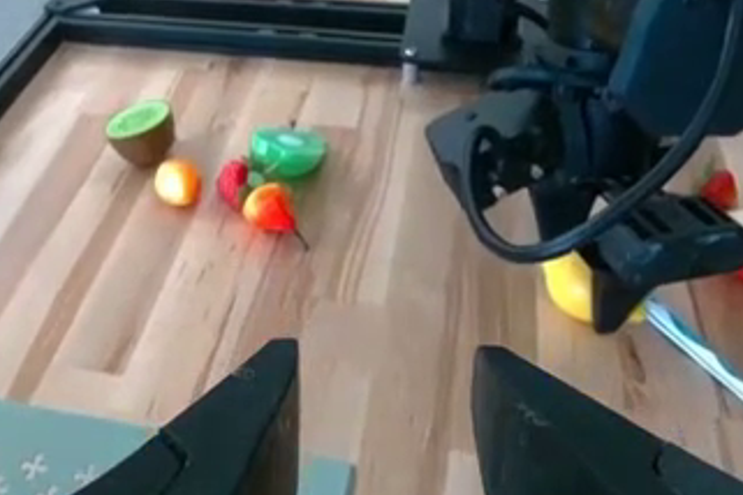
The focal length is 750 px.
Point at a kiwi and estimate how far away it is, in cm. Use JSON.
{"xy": [140, 126], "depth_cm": 52.0}
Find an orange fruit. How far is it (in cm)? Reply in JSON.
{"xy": [177, 179], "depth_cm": 49.7}
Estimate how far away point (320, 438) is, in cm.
38.3
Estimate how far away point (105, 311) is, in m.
0.446
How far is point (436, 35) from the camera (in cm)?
61.0
